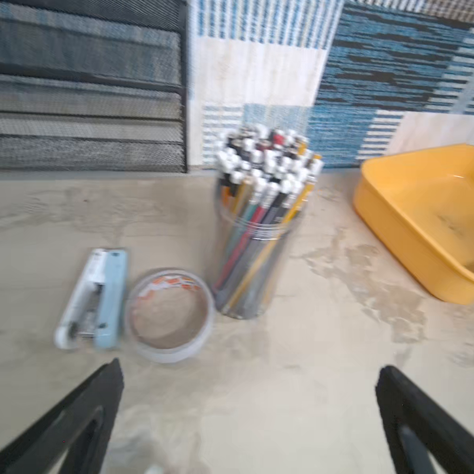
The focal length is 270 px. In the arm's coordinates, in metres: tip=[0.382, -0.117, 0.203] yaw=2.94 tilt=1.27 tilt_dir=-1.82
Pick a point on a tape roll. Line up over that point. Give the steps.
Tape roll: at (172, 316)
Spot straight below the gripper: (217, 459)
Offset right in the image ≈ -0.062 m
Offset up in the image ≈ 0.116 m
Image right, in the arm's axes = (cos(yaw), sin(yaw)) = (cos(2.94), sin(2.94)) = (-0.980, 0.200)
Image up, in the arm's axes = (-sin(yaw), cos(yaw)) = (-0.200, -0.980)
Move = offset right × image right + offset up × image up = -0.062 × (-0.980, 0.200) + 0.116 × (-0.200, -0.980) = (0.038, -0.126) m
New position = tip + move = (0.382, -0.117) + (0.038, -0.126) = (0.420, -0.243) m
Distance to move = √(0.038² + (-0.126)²) = 0.132 m
Lined up to begin with (within 0.02 m)? 0.132 ≥ 0.02, so no
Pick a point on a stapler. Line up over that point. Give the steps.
Stapler: at (93, 300)
Spot straight below the gripper: (217, 459)
Offset right in the image ≈ -0.142 m
Offset up in the image ≈ 0.117 m
Image right, in the arm's axes = (cos(yaw), sin(yaw)) = (cos(2.94), sin(2.94)) = (-0.980, 0.200)
Image up, in the arm's axes = (-sin(yaw), cos(yaw)) = (-0.200, -0.980)
Move = offset right × image right + offset up × image up = -0.142 × (-0.980, 0.200) + 0.117 × (-0.200, -0.980) = (0.116, -0.143) m
New position = tip + move = (0.382, -0.117) + (0.116, -0.143) = (0.498, -0.260) m
Distance to move = √(0.116² + (-0.143)²) = 0.184 m
Lined up to begin with (within 0.02 m)? 0.184 ≥ 0.02, so no
